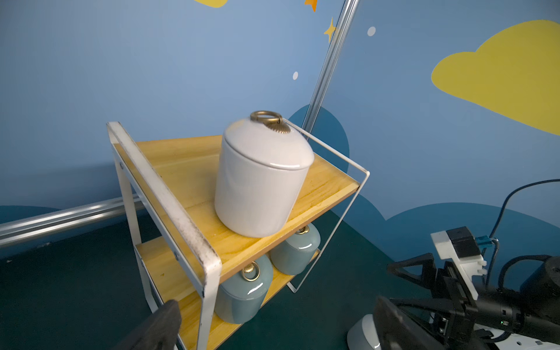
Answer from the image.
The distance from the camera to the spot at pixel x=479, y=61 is 51.4 centimeters.
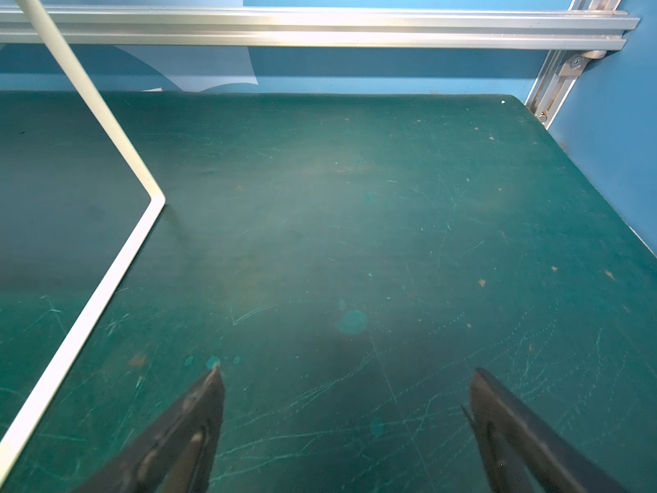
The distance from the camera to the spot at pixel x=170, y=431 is 7.4 centimeters.
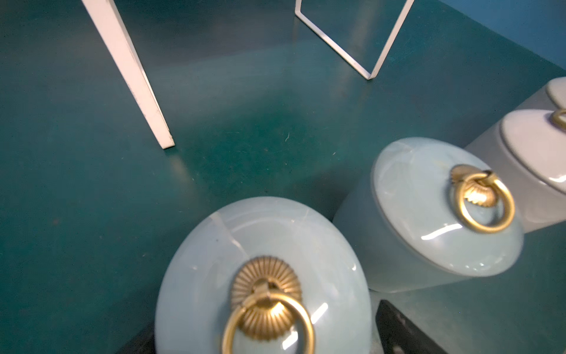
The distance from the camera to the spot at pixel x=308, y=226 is 7.4 centimeters.
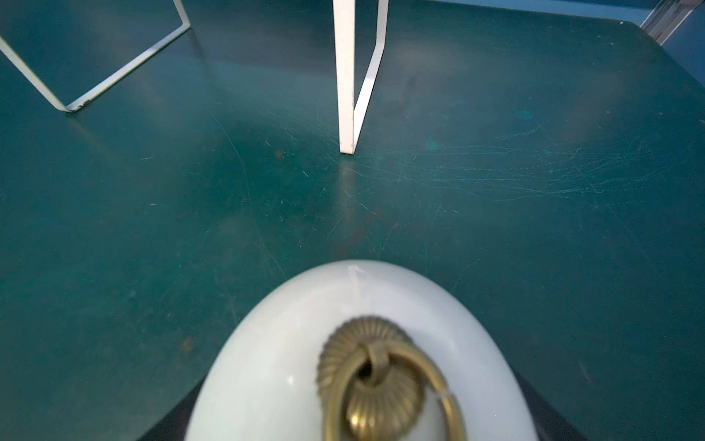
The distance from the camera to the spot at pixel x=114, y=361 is 13.8 centimeters.
